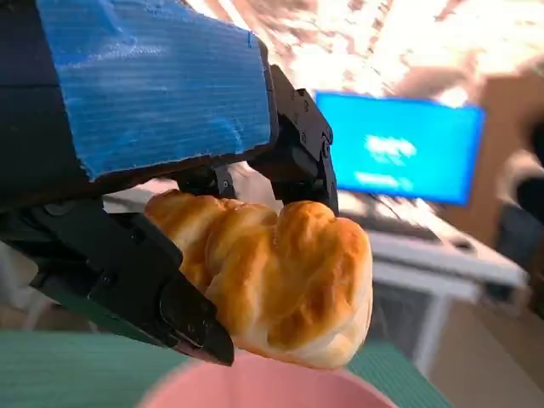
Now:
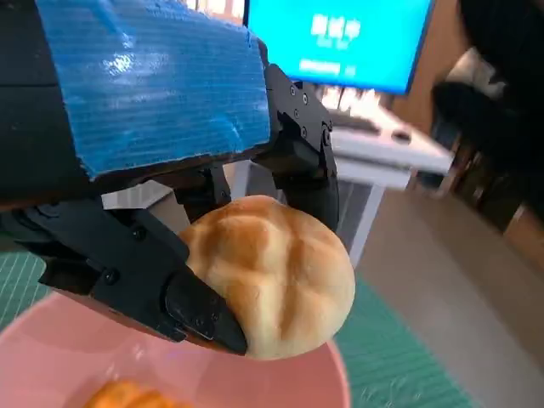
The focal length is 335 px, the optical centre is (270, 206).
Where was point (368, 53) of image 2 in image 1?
[422, 167]
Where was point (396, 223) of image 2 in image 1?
[463, 339]
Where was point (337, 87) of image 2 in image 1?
[394, 198]
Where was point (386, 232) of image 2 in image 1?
[452, 350]
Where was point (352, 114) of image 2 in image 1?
[410, 223]
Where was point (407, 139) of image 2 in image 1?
[468, 249]
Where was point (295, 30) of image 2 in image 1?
[352, 147]
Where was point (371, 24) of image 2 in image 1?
[423, 142]
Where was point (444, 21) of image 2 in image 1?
[495, 137]
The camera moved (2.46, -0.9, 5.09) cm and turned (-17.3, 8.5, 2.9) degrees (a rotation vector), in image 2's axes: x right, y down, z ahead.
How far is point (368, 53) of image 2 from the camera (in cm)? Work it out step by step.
Same point in image 1: (422, 167)
Lens distortion: small
Corrected for the turn = (422, 167) rotated by (17.3, -8.5, -2.9) degrees = (371, 56)
Parallax in x = 371 - 368 = 3 px, too small to triangulate
Depth by eye ≈ 110.0 cm
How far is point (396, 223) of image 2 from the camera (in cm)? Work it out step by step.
Same point in image 1: (463, 339)
Lens distortion: small
Corrected for the turn = (463, 339) rotated by (17.3, -8.5, -2.9) degrees = (395, 219)
Parallax in y = 219 - 223 = -4 px, too small to triangulate
Depth by eye ≈ 239.9 cm
